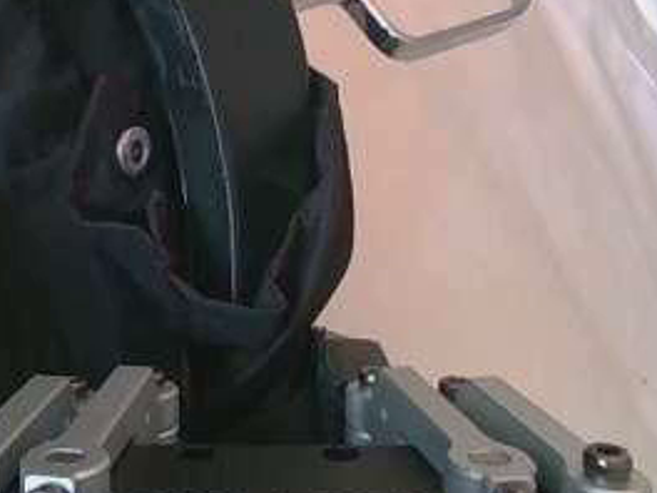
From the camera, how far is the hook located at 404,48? 45.1 cm
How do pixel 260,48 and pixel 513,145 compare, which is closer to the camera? pixel 260,48
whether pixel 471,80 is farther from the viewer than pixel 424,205 yes
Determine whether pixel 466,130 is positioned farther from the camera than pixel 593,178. no
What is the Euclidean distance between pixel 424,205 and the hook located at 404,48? 8.4 cm
